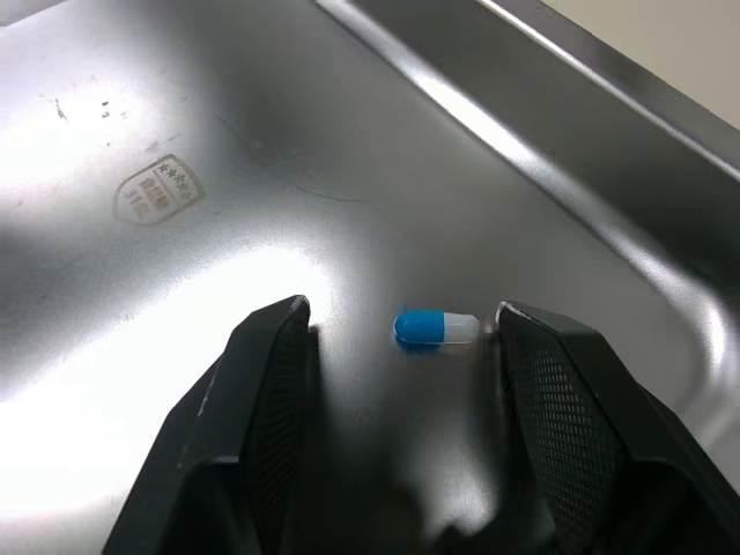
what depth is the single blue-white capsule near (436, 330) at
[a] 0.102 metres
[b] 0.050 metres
a
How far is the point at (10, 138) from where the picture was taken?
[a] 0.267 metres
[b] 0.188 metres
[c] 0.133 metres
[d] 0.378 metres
c
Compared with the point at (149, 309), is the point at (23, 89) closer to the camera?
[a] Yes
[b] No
b
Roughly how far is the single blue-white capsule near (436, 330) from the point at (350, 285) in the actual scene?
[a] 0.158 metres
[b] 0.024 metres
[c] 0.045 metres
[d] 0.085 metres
b
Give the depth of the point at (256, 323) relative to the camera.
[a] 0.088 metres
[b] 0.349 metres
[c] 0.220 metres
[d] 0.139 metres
a
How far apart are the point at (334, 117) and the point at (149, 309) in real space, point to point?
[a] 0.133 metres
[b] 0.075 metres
b
